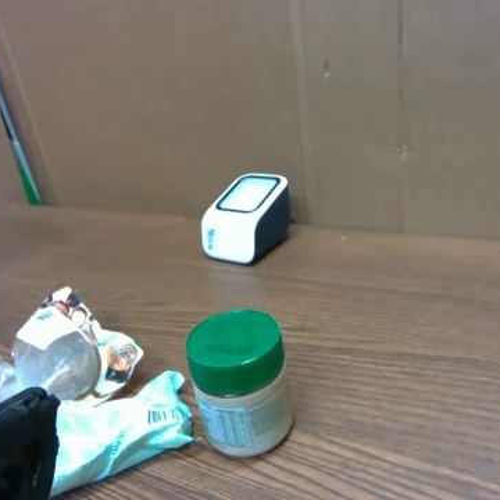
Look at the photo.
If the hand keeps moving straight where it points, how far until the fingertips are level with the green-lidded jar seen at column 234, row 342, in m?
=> About 0.178 m.
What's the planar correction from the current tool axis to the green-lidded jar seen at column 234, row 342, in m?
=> Left by 0.041 m / down by 0.113 m.
